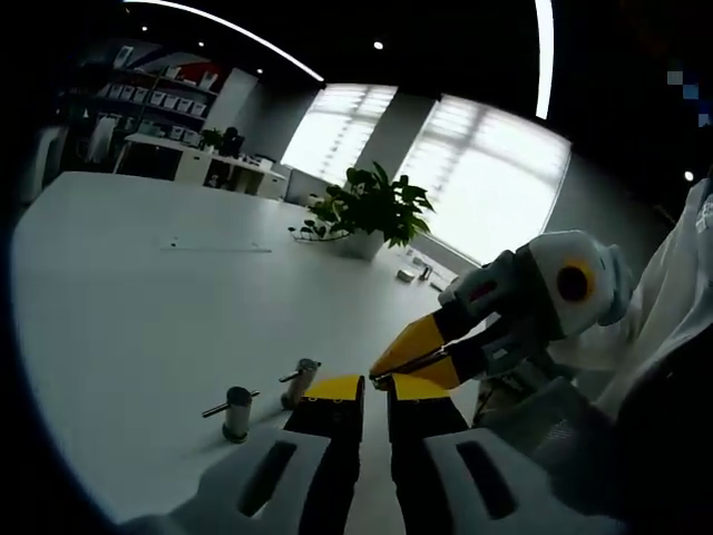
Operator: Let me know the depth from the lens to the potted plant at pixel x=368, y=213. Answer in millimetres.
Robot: 839 mm
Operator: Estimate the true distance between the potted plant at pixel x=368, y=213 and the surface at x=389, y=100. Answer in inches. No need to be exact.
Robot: 120 in
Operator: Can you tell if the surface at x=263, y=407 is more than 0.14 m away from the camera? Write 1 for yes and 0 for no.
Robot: 1
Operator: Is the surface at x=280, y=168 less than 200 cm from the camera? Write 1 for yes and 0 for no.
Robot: 0
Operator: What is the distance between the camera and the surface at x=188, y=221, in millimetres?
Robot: 456 mm
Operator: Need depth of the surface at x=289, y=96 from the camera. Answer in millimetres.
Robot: 3894 mm
